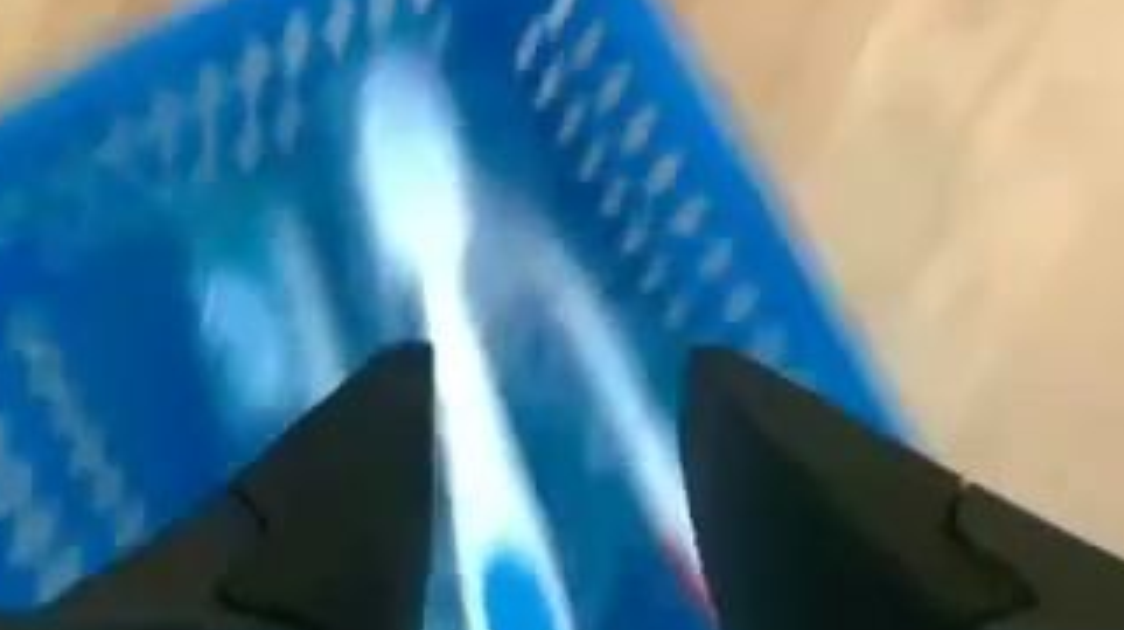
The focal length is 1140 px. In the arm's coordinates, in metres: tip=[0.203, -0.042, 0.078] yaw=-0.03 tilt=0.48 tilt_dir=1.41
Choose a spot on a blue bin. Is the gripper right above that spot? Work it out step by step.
Blue bin: at (323, 351)
Where the gripper would land: (487, 379)
Offset right in the picture ~ -0.027 m
Offset up in the picture ~ 0.005 m
Picture right, in the arm's axes = (cos(yaw), sin(yaw)) = (cos(-0.03), sin(-0.03)) = (1.000, -0.030)
Picture up, in the arm's axes = (-sin(yaw), cos(yaw)) = (0.030, 1.000)
Move = offset right * picture right + offset up * picture up = -0.027 * (1.000, -0.030) + 0.005 * (0.030, 1.000) = (-0.027, 0.006) m
Target = tip + move = (0.203, -0.042) + (-0.027, 0.006) = (0.176, -0.036) m
Distance to move = sqrt((-0.027)**2 + 0.006**2) = 0.028 m
Lined up (within 0.02 m)? 0.028 >= 0.02, so no
